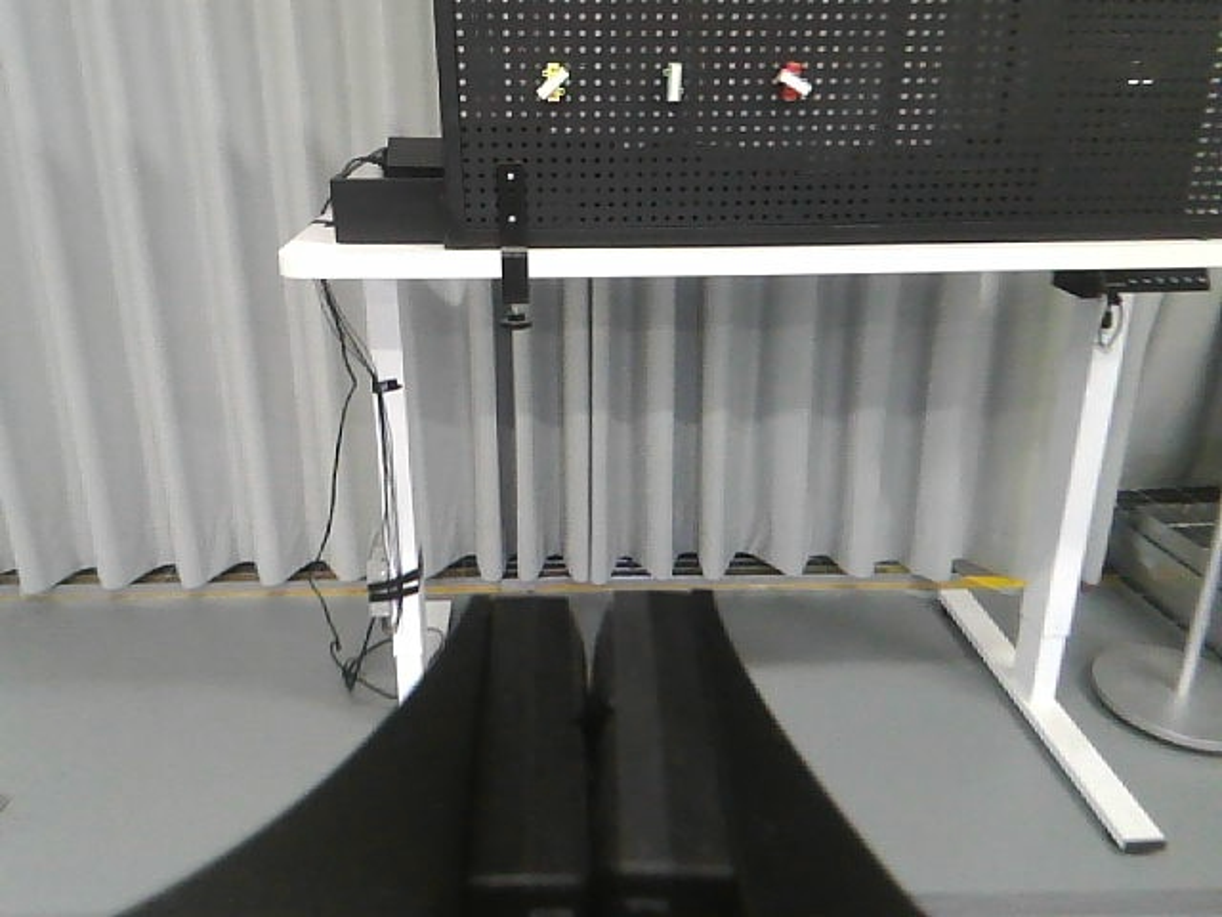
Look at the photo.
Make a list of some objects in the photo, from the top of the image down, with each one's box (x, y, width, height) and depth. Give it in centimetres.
- black pegboard: [435, 0, 787, 245]; 101.9 cm
- white curtain: [0, 0, 1222, 592]; 182.2 cm
- white clip: [663, 61, 21, 42]; 98.5 cm
- white clip: [537, 63, 34, 38]; 98.3 cm
- black box: [330, 138, 117, 107]; 106.4 cm
- round metal base: [1092, 646, 130, 109]; 165.1 cm

